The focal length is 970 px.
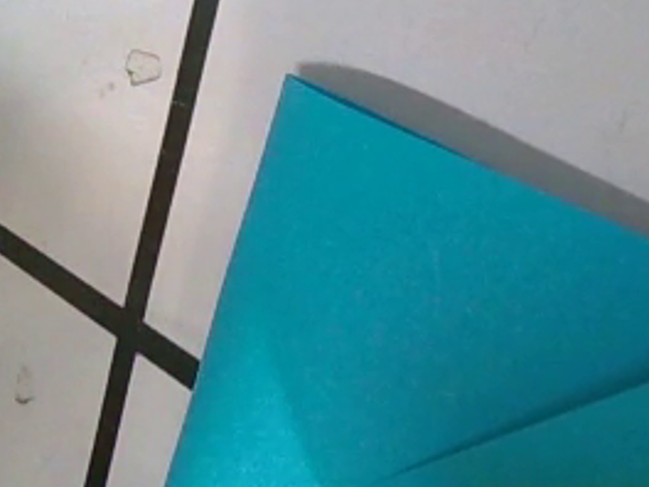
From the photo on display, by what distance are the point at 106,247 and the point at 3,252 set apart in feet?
0.075

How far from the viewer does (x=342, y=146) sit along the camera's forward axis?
9.3 cm

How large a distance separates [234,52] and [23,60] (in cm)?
4.0

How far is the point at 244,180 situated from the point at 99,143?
0.086ft

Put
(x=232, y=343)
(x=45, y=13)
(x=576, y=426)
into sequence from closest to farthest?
(x=576, y=426) < (x=232, y=343) < (x=45, y=13)

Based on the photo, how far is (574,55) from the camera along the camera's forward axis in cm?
8.1

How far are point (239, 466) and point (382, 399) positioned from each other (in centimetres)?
2.1

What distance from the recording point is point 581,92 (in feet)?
0.264

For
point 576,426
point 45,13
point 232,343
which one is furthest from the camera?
point 45,13

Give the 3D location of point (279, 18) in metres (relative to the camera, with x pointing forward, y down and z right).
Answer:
(0.102, -0.023, -0.005)

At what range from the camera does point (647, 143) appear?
77 millimetres

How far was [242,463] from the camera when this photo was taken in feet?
0.333

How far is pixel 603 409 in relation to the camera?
7.4 centimetres

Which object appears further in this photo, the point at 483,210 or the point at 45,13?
the point at 45,13

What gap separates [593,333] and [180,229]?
5.4 cm

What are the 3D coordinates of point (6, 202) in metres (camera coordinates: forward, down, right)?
(0.136, -0.005, -0.043)

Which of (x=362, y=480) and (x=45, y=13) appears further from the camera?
(x=45, y=13)

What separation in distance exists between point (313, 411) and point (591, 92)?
0.040 metres

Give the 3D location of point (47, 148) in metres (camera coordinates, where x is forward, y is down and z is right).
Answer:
(0.129, -0.012, -0.036)

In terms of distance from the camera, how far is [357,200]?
9.1 centimetres

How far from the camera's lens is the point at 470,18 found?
87 mm

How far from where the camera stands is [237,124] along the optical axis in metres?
0.107

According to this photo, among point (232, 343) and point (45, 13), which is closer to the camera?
point (232, 343)
